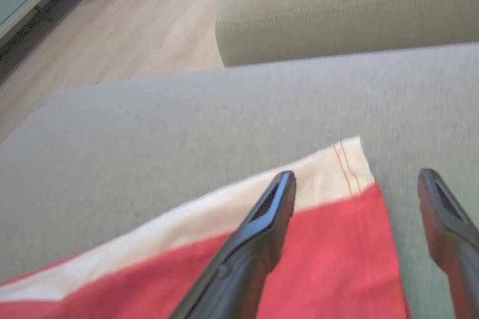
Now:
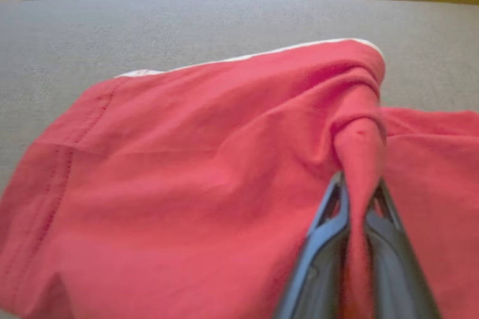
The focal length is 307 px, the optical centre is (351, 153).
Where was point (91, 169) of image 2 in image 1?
out of view
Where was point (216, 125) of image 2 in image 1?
out of view
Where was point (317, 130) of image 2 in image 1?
out of view
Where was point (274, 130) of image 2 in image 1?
out of view
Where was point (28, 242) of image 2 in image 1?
out of view
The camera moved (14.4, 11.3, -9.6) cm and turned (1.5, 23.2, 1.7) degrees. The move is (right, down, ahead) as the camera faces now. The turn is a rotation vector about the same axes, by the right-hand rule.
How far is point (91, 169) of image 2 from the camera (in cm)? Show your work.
Same point in image 1: out of view, so can't triangulate
Depth by eye: about 13.6 cm
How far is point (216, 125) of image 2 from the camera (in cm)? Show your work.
Same point in image 1: out of view, so can't triangulate
Depth by eye: about 14.0 cm
